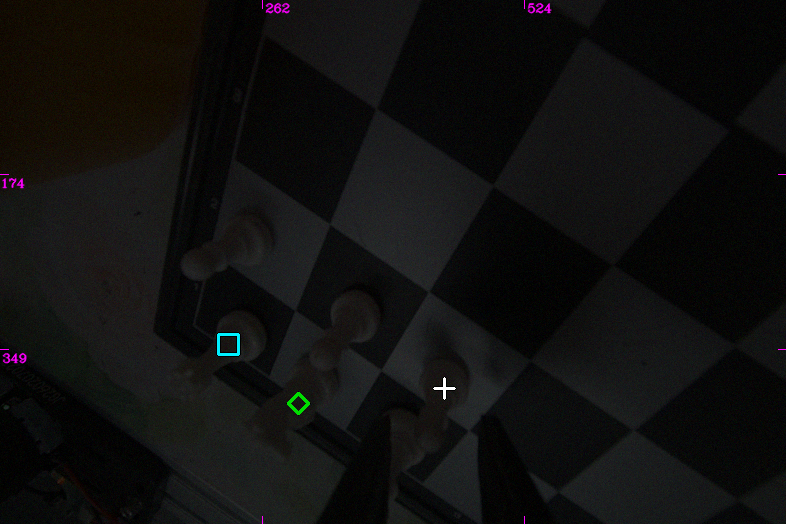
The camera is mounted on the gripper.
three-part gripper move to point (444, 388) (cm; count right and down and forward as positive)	+0.5, -0.2, +1.3
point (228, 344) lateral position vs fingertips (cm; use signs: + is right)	-6.8
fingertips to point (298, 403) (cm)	4.6
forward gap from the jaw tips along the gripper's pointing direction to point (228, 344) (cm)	2.9
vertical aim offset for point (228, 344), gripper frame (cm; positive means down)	-0.4
